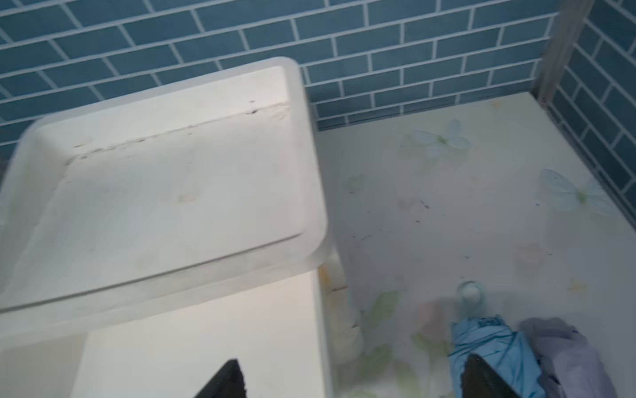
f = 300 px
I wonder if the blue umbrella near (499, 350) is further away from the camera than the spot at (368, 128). No.
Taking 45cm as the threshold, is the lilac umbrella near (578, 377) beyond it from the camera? No.
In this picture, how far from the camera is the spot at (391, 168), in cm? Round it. 57cm.
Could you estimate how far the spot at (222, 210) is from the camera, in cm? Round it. 26cm.
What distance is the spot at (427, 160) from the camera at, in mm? 558mm.
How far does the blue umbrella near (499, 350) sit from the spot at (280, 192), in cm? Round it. 27cm.
